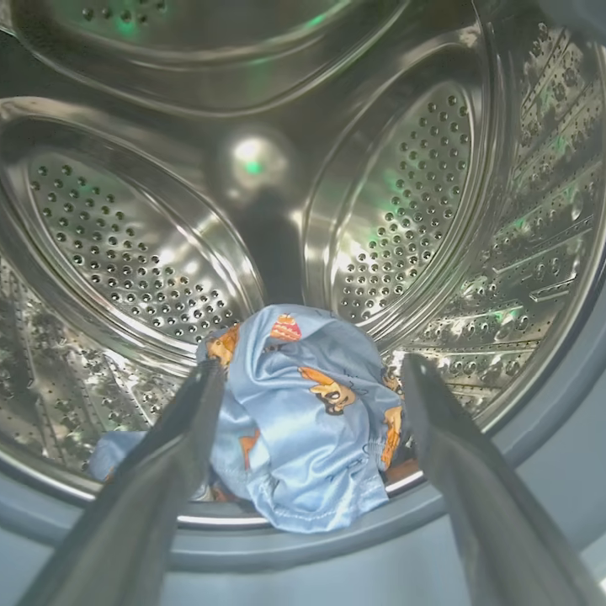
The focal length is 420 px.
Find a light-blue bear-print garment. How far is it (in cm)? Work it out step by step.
Pixel: (310, 427)
Edges: (290, 305), (318, 531)
Span in the image = √((318 - 290)² + (531 - 305)²) = 228 px
Real span ≈ 12.8 cm
Distance from the camera = focal length · real span / span in the image = 420 · 12.8 / 228 = 23.6 cm
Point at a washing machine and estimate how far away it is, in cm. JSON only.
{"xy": [101, 156], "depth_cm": 38.7}
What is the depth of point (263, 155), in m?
0.394
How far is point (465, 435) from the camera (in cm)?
7.9
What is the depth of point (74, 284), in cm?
44.5
